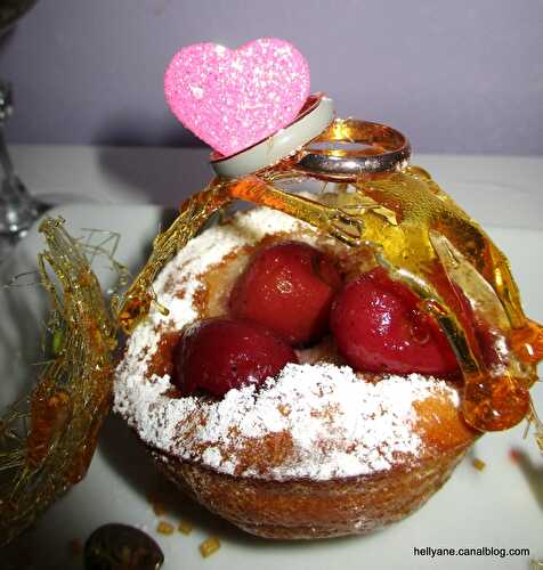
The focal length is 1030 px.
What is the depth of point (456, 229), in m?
0.185
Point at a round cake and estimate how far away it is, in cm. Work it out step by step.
Position in the image: (285, 416)
Edges: (152, 310), (419, 505)
Size in pixels = sqrt((419 - 152)^2 + (505 - 310)^2) = 331 px
Actual size ≈ 6.0 cm
Depth = focal length * actual size / size in pixels = 1030 * 6.0 / 331 = 18.7 cm
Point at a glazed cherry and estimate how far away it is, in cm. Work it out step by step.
Position in the image: (388, 328)
Edges: (338, 295), (455, 371)
Size in pixels = sqrt((455 - 338)^2 + (371 - 295)^2) = 140 px
Actual size ≈ 2.6 cm
Depth = focal length * actual size / size in pixels = 1030 * 2.6 / 140 = 19.1 cm
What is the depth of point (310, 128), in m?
0.184
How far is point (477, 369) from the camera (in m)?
0.181
